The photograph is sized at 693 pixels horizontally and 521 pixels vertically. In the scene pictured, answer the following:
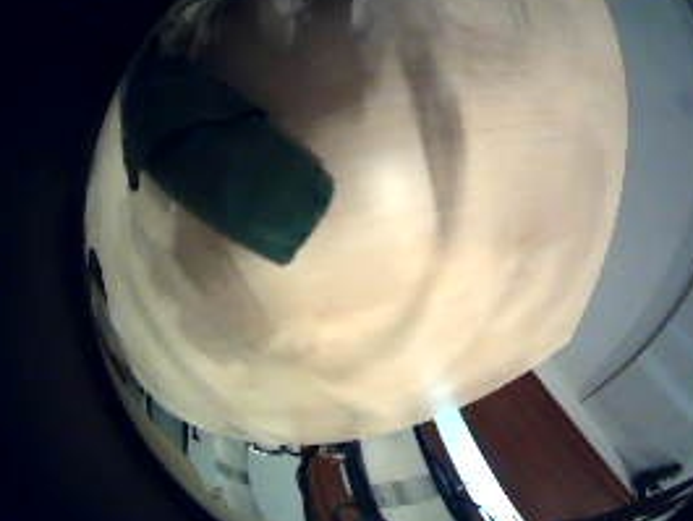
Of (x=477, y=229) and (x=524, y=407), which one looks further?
(x=524, y=407)

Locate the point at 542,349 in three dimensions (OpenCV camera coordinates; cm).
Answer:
(21.9, 12.4, 14.7)

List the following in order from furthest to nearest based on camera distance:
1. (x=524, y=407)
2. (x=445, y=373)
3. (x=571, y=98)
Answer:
(x=524, y=407)
(x=445, y=373)
(x=571, y=98)

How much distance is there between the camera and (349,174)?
0.07 meters

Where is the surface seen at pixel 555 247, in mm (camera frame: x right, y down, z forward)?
(129, -5, 76)

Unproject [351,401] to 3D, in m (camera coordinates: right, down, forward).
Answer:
(-0.006, 0.121, 0.158)

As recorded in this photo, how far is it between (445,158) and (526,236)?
0.07 metres

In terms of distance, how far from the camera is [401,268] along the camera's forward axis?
3.40 inches

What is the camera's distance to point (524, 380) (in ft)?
2.54

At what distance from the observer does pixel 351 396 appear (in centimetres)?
15.2

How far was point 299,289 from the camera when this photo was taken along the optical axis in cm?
9.5

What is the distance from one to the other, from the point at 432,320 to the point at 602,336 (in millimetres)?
1063

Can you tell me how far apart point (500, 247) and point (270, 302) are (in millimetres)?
119

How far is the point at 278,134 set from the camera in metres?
0.05

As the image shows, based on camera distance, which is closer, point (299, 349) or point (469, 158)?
point (469, 158)

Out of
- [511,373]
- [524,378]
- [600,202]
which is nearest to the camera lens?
[600,202]

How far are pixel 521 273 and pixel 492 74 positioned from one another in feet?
0.37

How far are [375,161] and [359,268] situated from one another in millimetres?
44

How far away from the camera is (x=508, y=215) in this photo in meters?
0.07

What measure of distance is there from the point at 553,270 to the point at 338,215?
14.7 cm

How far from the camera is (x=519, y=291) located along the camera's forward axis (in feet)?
0.31

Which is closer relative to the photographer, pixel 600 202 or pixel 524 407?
pixel 600 202

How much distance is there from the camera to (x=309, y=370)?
130 millimetres
